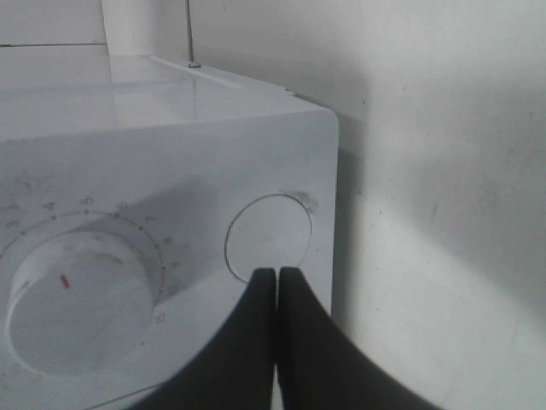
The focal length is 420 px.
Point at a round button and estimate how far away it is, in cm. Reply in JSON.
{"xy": [269, 231], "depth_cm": 15.7}
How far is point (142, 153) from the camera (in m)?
0.130
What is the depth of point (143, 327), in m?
0.128
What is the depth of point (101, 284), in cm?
11.8
